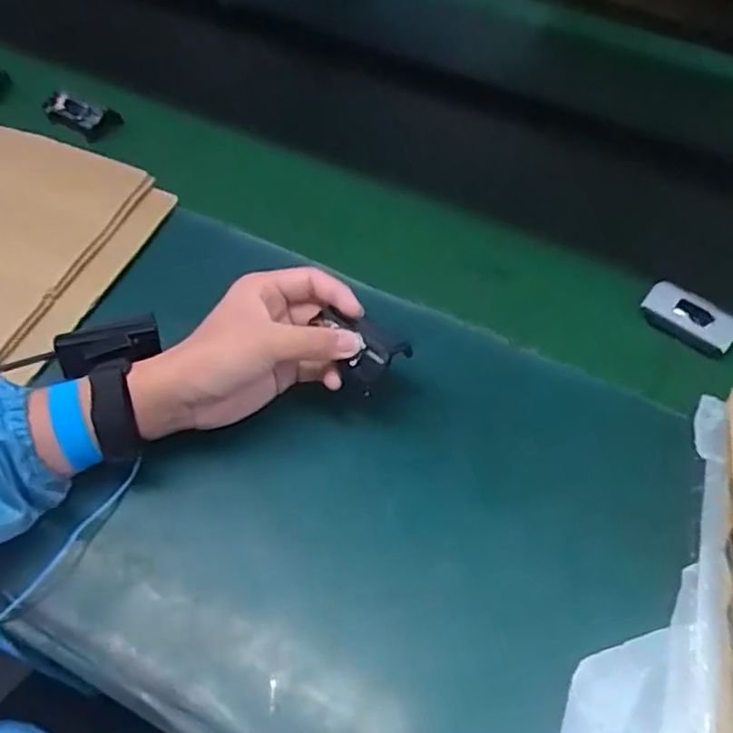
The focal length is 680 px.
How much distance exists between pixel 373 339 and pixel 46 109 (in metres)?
0.482

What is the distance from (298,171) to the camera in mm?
681

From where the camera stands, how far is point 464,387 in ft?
1.679

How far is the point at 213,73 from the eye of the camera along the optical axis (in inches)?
38.84

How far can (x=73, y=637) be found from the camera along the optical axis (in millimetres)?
431

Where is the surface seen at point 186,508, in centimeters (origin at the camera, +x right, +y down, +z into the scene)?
(-12.7, 10.0, 47.6)

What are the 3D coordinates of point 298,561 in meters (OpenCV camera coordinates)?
(-0.048, 0.135, 0.471)

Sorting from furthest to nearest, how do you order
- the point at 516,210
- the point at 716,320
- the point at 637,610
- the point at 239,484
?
the point at 516,210
the point at 716,320
the point at 239,484
the point at 637,610

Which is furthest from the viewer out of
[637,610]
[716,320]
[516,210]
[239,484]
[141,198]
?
[516,210]

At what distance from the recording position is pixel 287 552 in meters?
0.472

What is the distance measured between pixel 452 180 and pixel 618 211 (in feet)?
0.638

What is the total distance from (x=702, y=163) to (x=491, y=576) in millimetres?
531

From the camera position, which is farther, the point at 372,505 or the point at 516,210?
the point at 516,210

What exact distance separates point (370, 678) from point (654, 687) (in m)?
0.171

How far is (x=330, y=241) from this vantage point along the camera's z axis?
2.327 ft

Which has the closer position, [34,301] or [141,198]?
[34,301]

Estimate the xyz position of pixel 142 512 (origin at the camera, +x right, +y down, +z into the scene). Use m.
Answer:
(-0.156, 0.101, 0.471)

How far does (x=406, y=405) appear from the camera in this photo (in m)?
0.507

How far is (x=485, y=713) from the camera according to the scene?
409mm

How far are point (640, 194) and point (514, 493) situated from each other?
0.444 metres

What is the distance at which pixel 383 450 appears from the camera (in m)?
0.497

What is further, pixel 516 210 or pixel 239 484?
pixel 516 210

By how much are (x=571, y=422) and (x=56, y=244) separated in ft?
1.507
